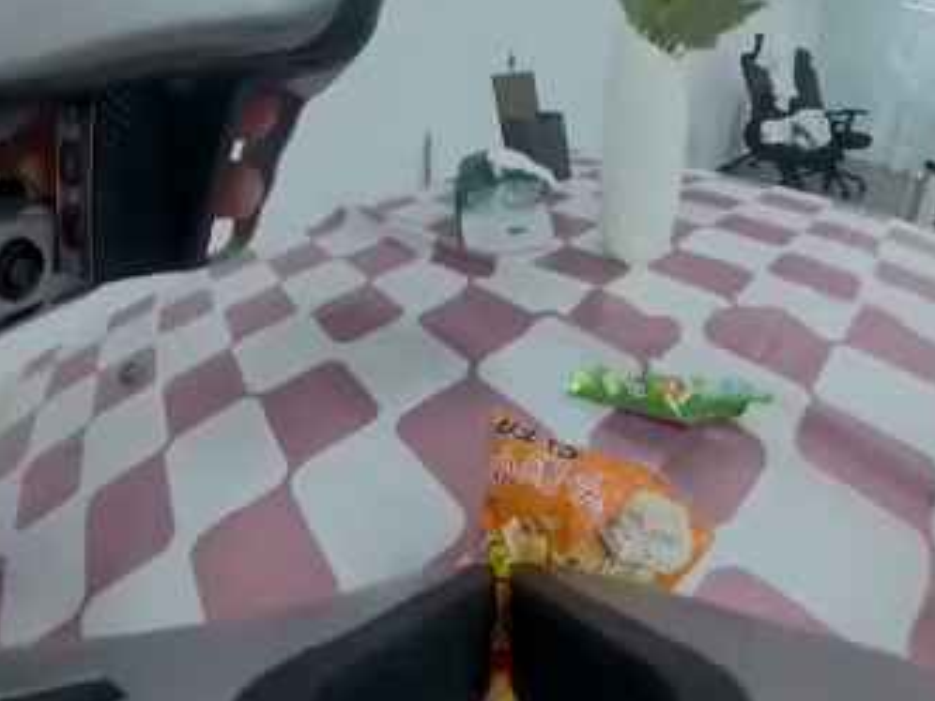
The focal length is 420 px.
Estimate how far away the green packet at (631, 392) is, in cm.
22.6
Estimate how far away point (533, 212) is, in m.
0.389
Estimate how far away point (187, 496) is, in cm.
19.8
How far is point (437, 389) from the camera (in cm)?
25.9
